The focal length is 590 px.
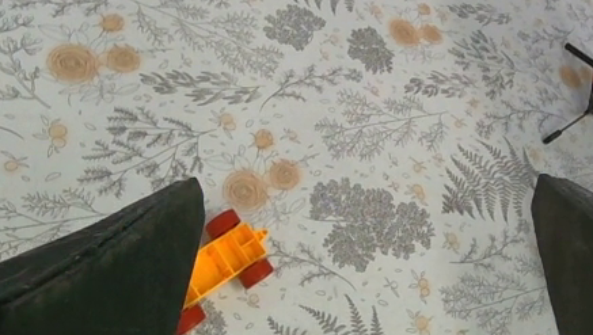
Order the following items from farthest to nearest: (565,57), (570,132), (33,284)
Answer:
(565,57), (570,132), (33,284)

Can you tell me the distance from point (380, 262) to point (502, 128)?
9.77 inches

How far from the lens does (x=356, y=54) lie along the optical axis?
0.634 metres

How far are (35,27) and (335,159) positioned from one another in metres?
0.287

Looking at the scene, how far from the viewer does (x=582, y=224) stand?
4.35 inches

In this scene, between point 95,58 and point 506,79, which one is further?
point 506,79

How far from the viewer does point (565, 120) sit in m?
0.715

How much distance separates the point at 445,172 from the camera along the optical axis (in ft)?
2.006

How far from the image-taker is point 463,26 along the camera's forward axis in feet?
2.359

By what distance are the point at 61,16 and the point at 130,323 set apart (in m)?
0.481

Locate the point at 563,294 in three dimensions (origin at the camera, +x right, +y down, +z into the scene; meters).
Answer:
(0.056, 0.027, 0.118)

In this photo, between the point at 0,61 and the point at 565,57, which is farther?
the point at 565,57

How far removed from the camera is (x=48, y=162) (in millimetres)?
482

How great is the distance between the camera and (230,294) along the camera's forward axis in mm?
487

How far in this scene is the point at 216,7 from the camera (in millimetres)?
595

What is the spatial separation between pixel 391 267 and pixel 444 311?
65 mm

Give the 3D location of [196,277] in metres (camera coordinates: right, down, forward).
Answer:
(-0.073, 0.082, 0.464)

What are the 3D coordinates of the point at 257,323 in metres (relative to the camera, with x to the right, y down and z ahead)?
(-0.029, 0.123, 0.485)

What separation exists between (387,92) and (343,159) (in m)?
0.104

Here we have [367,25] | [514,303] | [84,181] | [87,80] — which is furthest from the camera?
[367,25]

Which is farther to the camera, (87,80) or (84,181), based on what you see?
(87,80)

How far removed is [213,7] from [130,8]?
79mm

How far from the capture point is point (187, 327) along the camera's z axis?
443 millimetres
